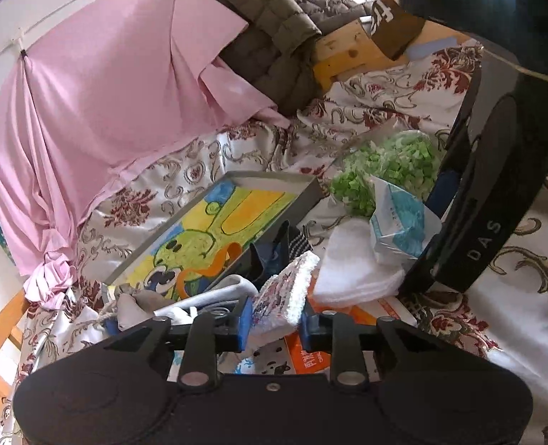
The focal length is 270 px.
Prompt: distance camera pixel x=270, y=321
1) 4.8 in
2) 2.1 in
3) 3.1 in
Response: 1) 4.8 in

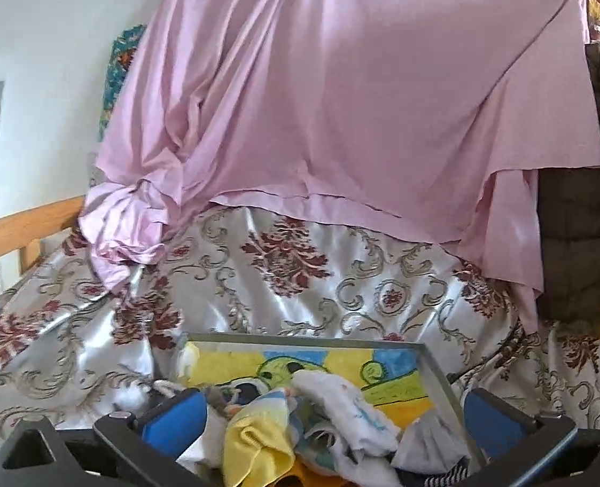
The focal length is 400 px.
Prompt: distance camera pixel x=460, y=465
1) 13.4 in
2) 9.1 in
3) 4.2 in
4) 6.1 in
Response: 1) 13.4 in

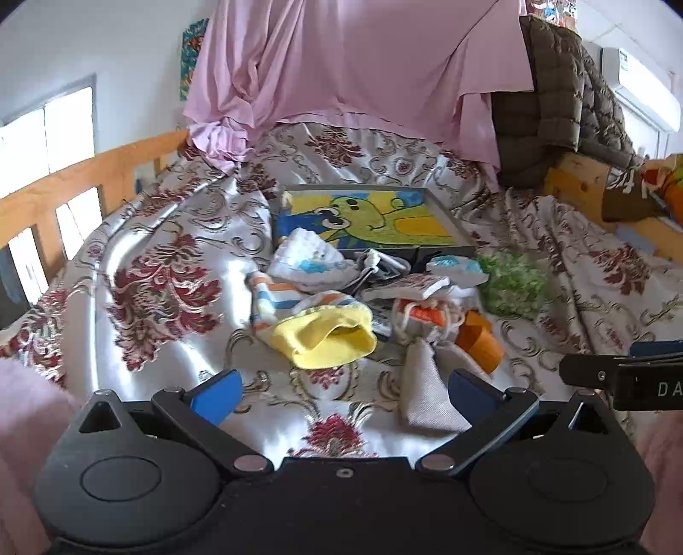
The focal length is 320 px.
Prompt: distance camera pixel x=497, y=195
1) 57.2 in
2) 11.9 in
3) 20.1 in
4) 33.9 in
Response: 4) 33.9 in

